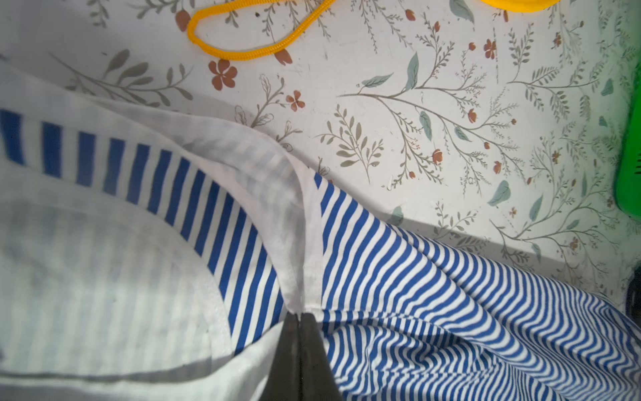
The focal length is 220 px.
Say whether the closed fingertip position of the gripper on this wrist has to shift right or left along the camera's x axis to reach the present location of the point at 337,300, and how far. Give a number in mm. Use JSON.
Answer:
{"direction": "right", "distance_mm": 24}

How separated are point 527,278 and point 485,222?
0.166 ft

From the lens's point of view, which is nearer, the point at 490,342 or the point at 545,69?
the point at 490,342

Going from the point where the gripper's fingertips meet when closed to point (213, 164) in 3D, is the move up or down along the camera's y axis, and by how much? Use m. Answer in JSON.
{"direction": "up", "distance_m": 0.069}

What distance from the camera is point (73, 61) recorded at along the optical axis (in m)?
0.11

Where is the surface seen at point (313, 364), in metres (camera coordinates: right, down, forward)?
(0.003, 0.044, 0.064)

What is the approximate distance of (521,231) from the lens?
231 mm

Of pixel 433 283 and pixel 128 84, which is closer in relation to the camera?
pixel 128 84

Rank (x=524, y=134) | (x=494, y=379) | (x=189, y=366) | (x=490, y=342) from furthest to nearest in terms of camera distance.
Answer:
(x=524, y=134) > (x=494, y=379) > (x=490, y=342) > (x=189, y=366)

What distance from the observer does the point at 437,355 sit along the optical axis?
0.588ft

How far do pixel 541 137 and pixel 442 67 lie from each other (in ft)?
0.49

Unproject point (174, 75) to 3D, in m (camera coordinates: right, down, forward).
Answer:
(-0.070, -0.063, 0.123)

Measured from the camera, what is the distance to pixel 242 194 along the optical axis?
0.13m

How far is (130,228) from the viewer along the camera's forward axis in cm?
11.5

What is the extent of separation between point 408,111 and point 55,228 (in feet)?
0.74

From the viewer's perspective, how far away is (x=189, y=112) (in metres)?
0.13

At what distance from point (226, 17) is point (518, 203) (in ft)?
0.98

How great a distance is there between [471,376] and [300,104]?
0.827 feet

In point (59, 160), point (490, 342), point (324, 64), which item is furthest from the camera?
point (490, 342)

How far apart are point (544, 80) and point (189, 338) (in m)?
0.38

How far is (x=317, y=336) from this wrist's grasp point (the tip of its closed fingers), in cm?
2.0

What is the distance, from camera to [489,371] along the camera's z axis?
0.20 meters

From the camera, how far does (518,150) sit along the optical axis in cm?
22.3

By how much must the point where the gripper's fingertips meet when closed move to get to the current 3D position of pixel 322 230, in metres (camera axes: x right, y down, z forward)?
(0.013, -0.033, 0.045)

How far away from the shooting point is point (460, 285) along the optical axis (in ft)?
0.56

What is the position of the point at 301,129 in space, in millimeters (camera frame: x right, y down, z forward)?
(-1, -43, 147)
